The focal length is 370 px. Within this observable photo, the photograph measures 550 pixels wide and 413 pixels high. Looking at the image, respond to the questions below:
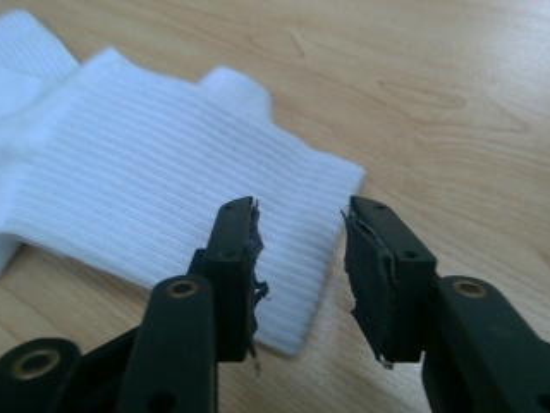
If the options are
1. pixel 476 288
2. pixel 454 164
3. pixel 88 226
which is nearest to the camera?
pixel 476 288

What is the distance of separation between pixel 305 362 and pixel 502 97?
5.22 inches

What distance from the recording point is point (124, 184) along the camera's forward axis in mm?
130

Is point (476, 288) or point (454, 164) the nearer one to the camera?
point (476, 288)

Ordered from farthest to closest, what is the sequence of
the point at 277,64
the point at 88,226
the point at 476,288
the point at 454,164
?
the point at 277,64 → the point at 454,164 → the point at 88,226 → the point at 476,288

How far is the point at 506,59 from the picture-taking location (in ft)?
0.538

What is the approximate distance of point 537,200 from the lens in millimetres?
135

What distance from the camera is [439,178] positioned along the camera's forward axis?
0.143 meters

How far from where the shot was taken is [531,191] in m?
0.137

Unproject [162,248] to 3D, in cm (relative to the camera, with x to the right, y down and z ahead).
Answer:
(-3.6, 1.3, 11.9)

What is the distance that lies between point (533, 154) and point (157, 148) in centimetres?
14.2

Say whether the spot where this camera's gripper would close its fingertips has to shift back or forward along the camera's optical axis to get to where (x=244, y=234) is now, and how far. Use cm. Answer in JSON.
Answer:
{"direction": "back", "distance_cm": 3.0}

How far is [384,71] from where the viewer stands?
0.167m

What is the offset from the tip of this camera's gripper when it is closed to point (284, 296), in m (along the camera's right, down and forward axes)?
(-0.004, 0.021, 0.002)

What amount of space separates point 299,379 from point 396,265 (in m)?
0.064

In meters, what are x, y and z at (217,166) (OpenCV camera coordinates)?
(-0.021, -0.015, 0.137)

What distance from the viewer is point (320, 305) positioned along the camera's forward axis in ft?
0.416

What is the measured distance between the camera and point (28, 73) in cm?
17.8

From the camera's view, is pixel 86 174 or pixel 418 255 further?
pixel 86 174

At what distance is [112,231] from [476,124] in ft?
0.471

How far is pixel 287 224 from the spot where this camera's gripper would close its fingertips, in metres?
0.011

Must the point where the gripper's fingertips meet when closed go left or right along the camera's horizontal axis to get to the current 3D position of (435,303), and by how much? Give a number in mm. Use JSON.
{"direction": "right", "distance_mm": 23}

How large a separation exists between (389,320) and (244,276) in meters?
0.030

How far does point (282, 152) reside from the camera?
0.460ft

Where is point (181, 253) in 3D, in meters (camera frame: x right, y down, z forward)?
(-0.030, 0.015, 0.118)

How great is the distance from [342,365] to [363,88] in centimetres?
11.3

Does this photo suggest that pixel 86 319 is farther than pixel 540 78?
No
